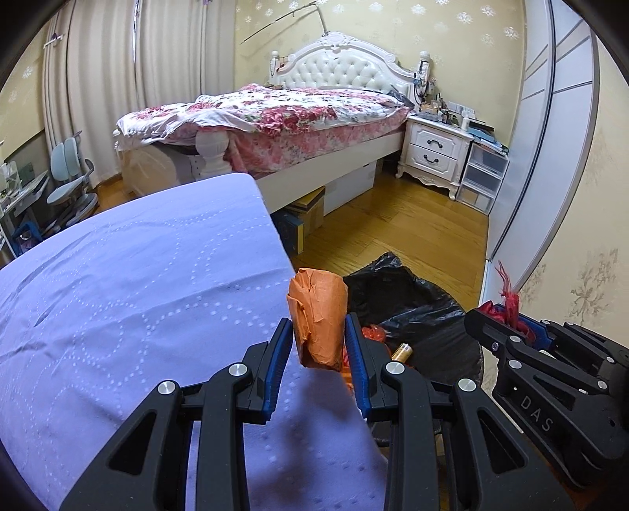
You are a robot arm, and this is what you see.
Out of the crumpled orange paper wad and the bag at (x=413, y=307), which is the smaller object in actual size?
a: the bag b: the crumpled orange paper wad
b
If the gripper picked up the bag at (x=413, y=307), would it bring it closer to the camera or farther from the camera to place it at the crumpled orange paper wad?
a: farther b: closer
b
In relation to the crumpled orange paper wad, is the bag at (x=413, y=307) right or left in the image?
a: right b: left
a
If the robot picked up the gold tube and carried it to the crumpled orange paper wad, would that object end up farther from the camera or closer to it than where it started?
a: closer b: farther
a
